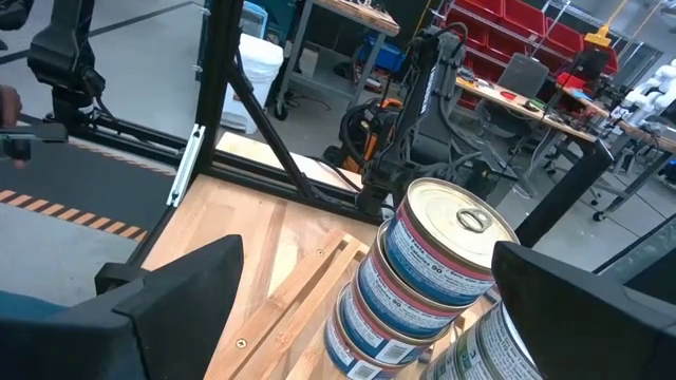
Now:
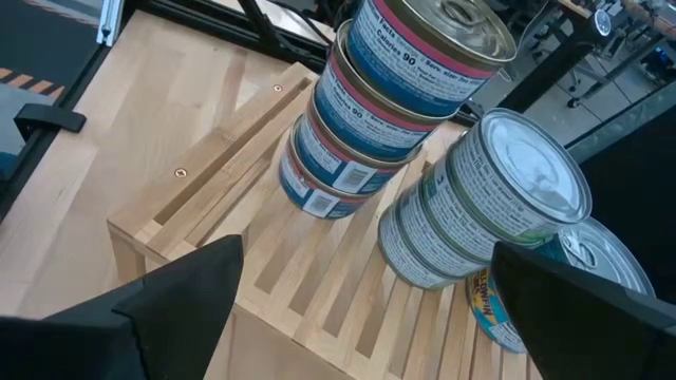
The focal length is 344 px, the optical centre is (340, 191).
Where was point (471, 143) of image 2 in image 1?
[496, 323]
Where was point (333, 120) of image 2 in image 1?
[375, 305]
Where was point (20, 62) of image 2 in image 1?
[88, 202]
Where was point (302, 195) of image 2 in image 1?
[347, 364]
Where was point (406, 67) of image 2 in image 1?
[434, 274]
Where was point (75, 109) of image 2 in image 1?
[143, 265]
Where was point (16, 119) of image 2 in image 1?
[96, 278]
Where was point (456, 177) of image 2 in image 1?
[487, 355]
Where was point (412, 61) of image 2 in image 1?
[439, 271]
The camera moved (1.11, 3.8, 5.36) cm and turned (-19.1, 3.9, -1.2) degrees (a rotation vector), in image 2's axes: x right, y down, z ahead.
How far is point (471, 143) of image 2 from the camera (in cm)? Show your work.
Same point in image 1: (496, 323)
Lens distortion: small
With the camera's turn undone = (496, 323) rotated by (19.1, -3.9, 1.2) degrees = (458, 203)
Disparity in y = 203 − 143 = 60 px
Pixels from centre = 203 − 191 = 12 px
Depth = (focal length × move down − pixels from centre × move ahead) / disparity = (344 × 3.8 − 12 × 5.36) / 60 = (1307.2 − 64.32) / 60 = 1242.88 / 60 = 20.7 cm
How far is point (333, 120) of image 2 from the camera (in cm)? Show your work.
Same point in image 1: (375, 305)
Lens distortion: small
With the camera's turn undone = (375, 305) rotated by (19.1, -3.9, 1.2) degrees = (349, 187)
Disparity in y = 187 − 120 = 67 px
Pixels from centre = 187 − 191 = -4 px
Depth = (focal length × move down − pixels from centre × move ahead) / disparity = (344 × 3.8 − (-4) × 5.36) / 67 = (1307.2 − (-21.44)) / 67 = 1328.64 / 67 = 19.8 cm
